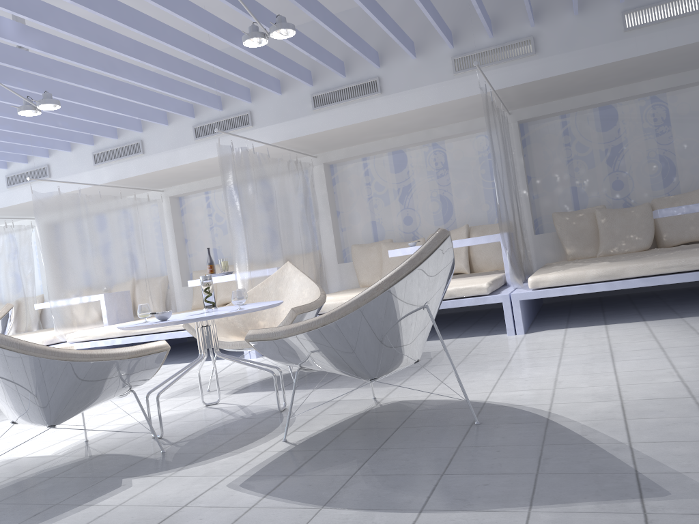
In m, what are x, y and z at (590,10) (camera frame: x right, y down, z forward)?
(1.99, -2.07, 4.99)

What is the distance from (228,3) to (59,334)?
380 centimetres

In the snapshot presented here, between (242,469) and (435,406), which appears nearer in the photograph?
(242,469)

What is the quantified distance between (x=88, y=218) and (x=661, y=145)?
5965 mm

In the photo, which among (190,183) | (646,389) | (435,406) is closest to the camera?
(646,389)

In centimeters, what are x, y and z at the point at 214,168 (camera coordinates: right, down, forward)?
(-157, -108, 701)

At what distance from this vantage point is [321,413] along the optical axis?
2.82 metres

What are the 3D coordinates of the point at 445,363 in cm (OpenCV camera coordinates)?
(58, 61, 364)

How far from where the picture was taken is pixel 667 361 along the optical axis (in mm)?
2865

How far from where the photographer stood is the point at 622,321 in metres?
4.24

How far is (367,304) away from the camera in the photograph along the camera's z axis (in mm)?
2166

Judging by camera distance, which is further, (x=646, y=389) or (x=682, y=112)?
(x=682, y=112)

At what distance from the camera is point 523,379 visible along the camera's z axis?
2.93m

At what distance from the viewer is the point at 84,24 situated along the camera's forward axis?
414 cm

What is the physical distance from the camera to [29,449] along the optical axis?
297 cm

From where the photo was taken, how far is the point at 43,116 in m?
5.90

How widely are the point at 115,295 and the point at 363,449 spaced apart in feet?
17.6

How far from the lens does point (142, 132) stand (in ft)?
21.9

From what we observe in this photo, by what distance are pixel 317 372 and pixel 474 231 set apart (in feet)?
9.74

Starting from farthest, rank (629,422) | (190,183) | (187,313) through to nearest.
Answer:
(190,183)
(187,313)
(629,422)

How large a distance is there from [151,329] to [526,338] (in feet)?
10.9

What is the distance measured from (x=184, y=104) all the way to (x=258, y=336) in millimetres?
4617

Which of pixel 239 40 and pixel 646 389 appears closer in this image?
pixel 646 389
